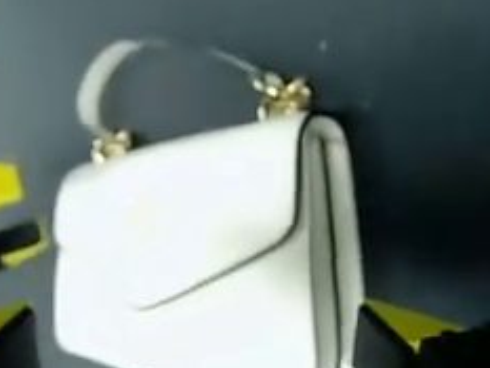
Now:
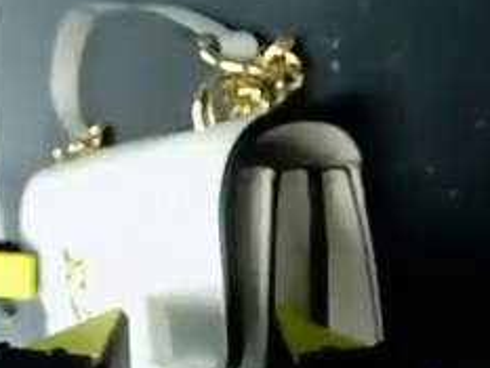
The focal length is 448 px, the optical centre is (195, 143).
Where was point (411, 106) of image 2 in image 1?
[380, 128]
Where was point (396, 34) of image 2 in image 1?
[378, 92]
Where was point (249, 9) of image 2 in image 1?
[288, 57]
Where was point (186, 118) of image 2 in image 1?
[223, 115]
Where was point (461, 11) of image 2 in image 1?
[413, 88]
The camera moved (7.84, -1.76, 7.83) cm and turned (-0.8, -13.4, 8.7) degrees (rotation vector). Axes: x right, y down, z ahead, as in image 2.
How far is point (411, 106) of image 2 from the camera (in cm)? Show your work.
Match in image 1: (380, 128)
Lens distortion: too large to triangulate
Estimated depth ≈ 9.5 cm
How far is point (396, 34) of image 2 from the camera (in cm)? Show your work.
Match in image 1: (378, 92)
Lens distortion: too large to triangulate
Estimated depth ≈ 9.6 cm
